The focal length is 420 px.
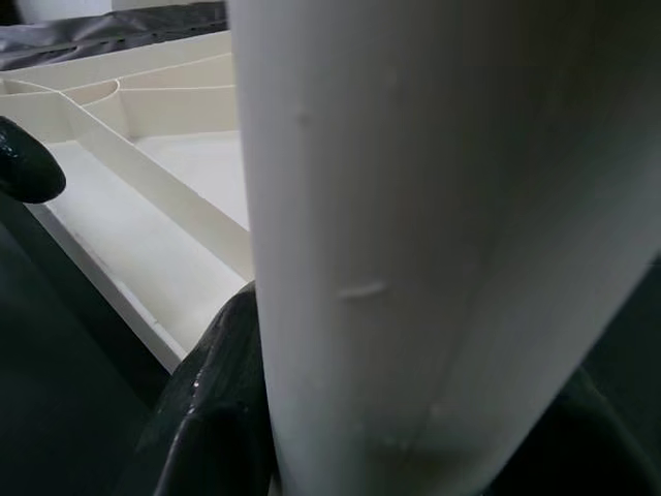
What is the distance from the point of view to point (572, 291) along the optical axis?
5.8 cm

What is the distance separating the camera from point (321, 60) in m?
0.049

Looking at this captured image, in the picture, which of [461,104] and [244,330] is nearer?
[461,104]

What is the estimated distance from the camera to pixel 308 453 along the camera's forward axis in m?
0.059

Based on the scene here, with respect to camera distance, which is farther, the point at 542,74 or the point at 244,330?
the point at 244,330

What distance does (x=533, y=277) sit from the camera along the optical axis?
0.055 meters

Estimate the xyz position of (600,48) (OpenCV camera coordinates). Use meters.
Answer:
(0.026, -0.019, 0.040)

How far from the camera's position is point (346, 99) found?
49 millimetres

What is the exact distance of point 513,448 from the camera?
61 millimetres

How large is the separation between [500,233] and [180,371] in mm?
48

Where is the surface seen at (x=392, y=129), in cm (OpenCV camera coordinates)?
(0.7, -1.3, 4.7)

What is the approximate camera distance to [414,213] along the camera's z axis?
5.0 cm

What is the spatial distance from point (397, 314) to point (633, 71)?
0.124 ft

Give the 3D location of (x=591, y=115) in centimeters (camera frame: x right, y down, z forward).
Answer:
(2.8, -1.3, 4.4)

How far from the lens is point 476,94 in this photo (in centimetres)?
4.3

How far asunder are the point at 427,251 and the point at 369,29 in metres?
0.026

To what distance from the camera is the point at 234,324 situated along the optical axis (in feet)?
0.215

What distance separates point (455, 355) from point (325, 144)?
0.115 feet

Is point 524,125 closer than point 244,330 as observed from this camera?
Yes

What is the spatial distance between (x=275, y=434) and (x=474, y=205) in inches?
1.71
